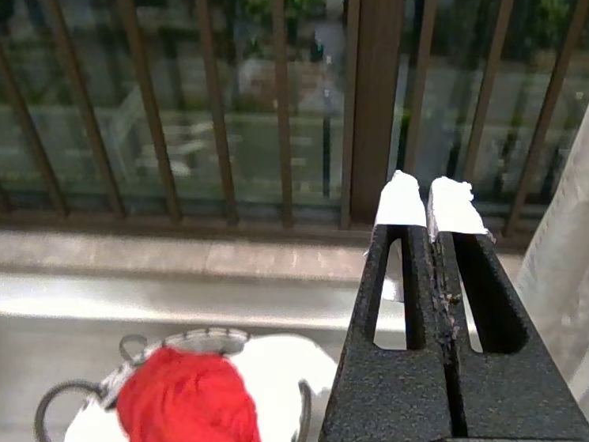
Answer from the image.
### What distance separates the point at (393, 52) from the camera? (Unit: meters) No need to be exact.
It's roughly 0.87 m from the lens.

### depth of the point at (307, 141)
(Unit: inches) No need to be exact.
The depth is 42 in.

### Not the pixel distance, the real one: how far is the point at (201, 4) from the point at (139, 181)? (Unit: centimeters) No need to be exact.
~46 cm

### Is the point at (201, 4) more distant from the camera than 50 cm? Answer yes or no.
Yes.

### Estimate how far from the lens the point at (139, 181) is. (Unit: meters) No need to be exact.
It's 1.21 m away.

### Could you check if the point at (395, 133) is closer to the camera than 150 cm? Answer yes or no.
Yes.

